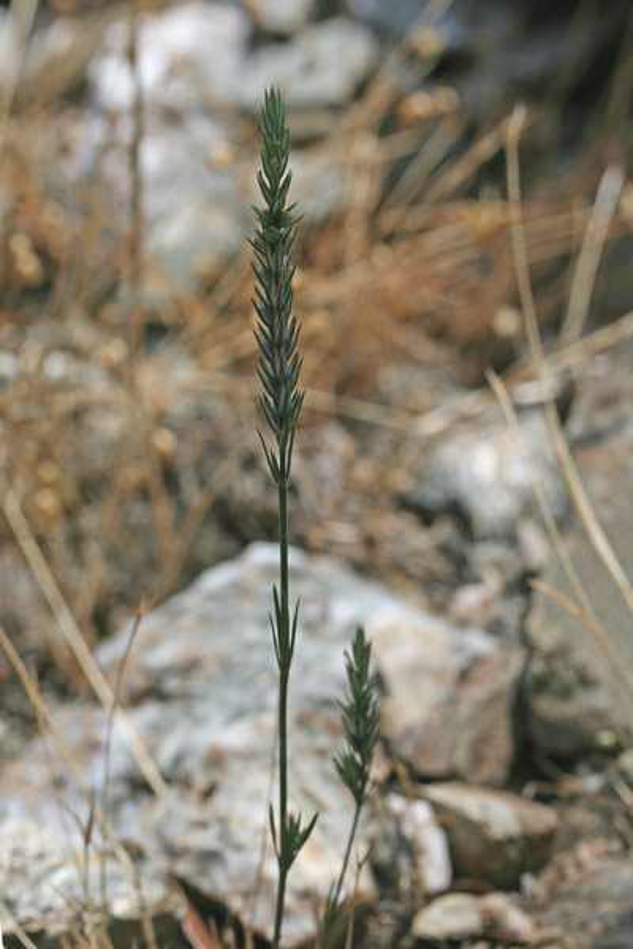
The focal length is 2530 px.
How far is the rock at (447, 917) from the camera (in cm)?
76.0
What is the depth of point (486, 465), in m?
1.231
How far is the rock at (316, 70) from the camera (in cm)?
178.9
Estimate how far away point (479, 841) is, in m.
0.811
